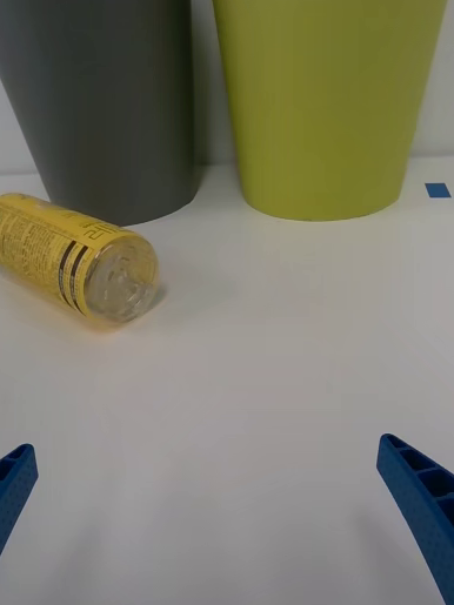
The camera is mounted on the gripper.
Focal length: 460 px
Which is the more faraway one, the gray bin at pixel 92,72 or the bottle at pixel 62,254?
gray bin

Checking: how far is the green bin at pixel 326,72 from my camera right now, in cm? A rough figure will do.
35

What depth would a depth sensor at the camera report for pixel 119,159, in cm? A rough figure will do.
41

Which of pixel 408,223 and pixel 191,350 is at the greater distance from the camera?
pixel 408,223

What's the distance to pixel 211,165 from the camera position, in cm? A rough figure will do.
58

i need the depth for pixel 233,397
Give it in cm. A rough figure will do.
25

